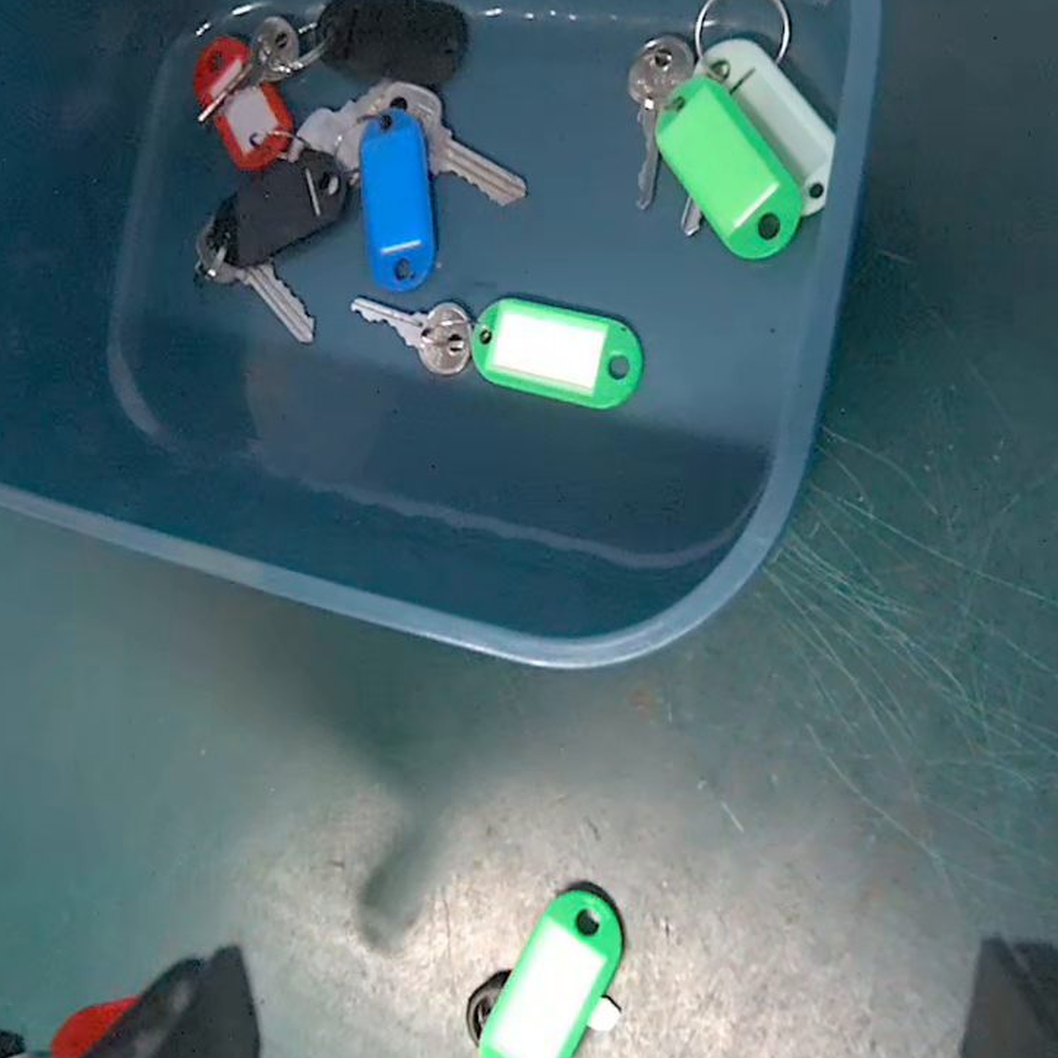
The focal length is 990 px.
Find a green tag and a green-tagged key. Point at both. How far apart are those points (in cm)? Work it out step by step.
Green tag: at (567, 968), depth ≈ 24.9 cm
Green-tagged key: at (548, 351), depth ≈ 26.4 cm
Gap in the image plane ≈ 14.7 cm
Depth gap = 26.4 − 24.9 = 1.5 cm
Total distance = √(gap in the image plane² + depth gap²) = √(14.7² + 1.5²) = 14.8 cm
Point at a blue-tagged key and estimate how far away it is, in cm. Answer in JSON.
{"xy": [391, 163], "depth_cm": 28.3}
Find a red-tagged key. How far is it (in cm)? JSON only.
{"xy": [255, 126], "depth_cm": 30.3}
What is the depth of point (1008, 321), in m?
0.23
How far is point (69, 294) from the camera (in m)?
0.30
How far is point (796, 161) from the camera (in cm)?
24.5
